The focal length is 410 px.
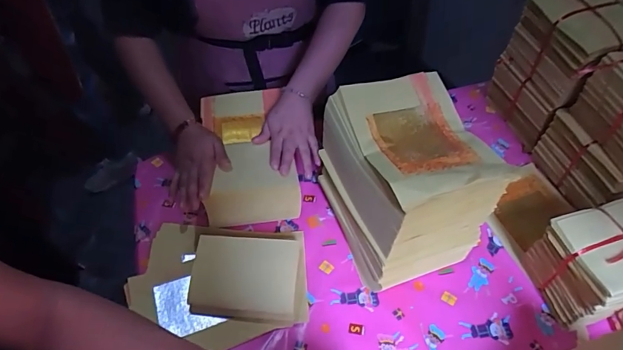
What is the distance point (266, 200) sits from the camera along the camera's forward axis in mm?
674

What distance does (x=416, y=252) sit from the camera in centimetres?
57.6

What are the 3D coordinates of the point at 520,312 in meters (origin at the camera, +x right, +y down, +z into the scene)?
(0.319, 0.210, 0.629)

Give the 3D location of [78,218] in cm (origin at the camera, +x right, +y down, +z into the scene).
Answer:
(-93.3, 17.6, 165.0)

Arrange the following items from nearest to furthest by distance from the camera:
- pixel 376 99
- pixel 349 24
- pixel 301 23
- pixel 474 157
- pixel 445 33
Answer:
pixel 474 157 → pixel 376 99 → pixel 349 24 → pixel 301 23 → pixel 445 33

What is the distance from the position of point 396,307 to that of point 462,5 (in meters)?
1.26

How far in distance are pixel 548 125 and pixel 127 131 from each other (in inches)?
59.74

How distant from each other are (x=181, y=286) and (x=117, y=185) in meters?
1.20

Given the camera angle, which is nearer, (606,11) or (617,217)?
(617,217)

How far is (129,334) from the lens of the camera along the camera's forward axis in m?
0.37

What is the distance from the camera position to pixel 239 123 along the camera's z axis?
0.74 metres

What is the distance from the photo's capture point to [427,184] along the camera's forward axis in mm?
488

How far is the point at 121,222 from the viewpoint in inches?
66.56

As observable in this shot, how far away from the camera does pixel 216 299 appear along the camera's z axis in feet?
2.03

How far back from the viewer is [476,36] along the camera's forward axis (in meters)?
1.61

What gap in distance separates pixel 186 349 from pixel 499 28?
5.221 ft

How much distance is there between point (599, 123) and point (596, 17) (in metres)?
0.17

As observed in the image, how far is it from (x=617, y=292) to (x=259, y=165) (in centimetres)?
52.0

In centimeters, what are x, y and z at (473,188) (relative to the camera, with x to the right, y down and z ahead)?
(19.2, 1.5, 48.9)

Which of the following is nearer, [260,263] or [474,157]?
[474,157]

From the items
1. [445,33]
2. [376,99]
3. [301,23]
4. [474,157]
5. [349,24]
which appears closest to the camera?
[474,157]

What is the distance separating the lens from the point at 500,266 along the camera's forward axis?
0.67 meters
